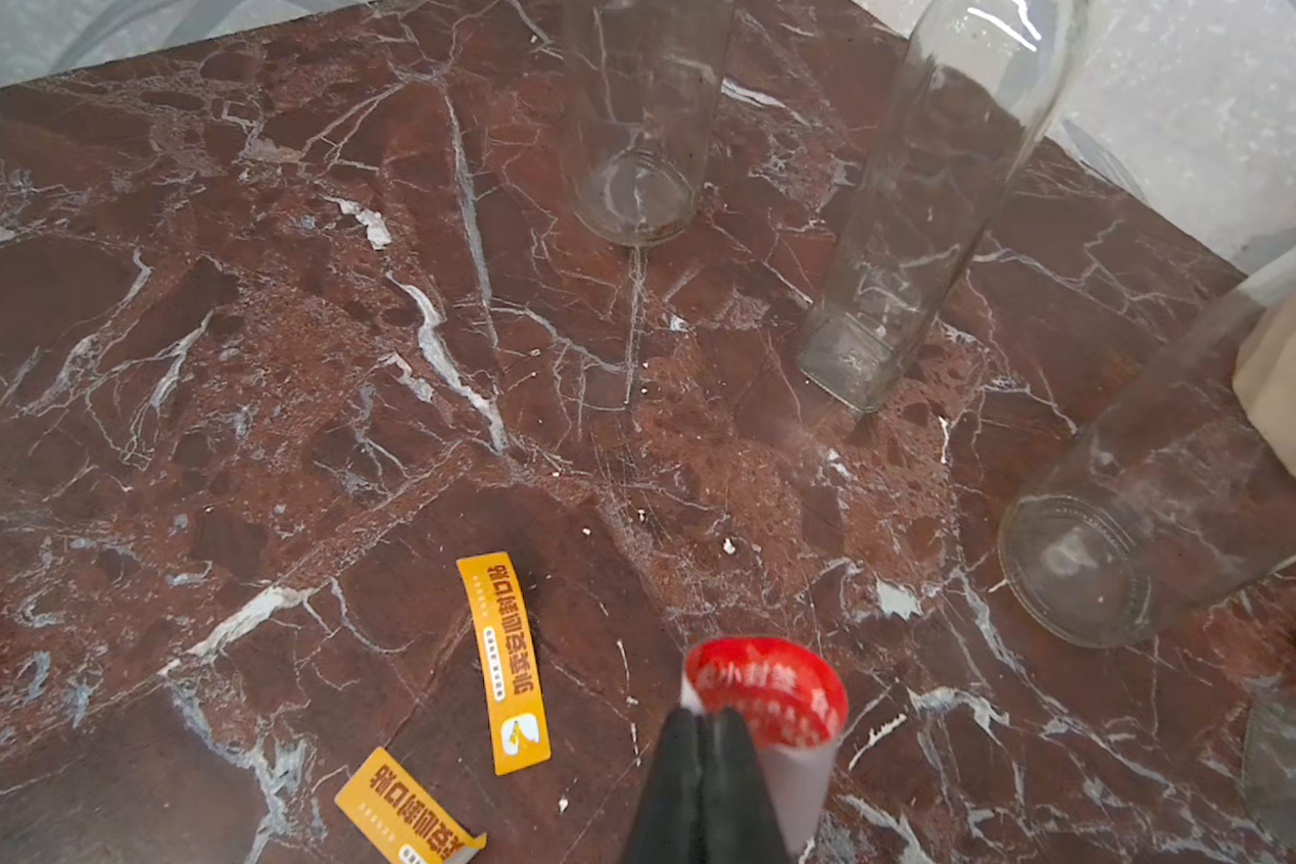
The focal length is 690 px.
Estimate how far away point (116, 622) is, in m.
0.266
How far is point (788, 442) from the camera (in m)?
0.351
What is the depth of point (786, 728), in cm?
10.4
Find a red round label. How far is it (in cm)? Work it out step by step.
Position in the image: (758, 677)
Edge pixels: (696, 692), (846, 692)
Span in the image = 846 - 696 = 150 px
Real span: about 2.3 cm
Depth = focal length * real span / span in the image = 690 * 2.3 / 150 = 10.6 cm
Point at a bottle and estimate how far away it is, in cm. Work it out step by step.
Position in the image: (997, 39)
Edge pixels: (922, 14), (1065, 88)
Span in the image = sqrt((1065 - 922)^2 + (88 - 14)^2) = 161 px
Real span: about 5.4 cm
Depth = focal length * real span / span in the image = 690 * 5.4 / 161 = 23.1 cm
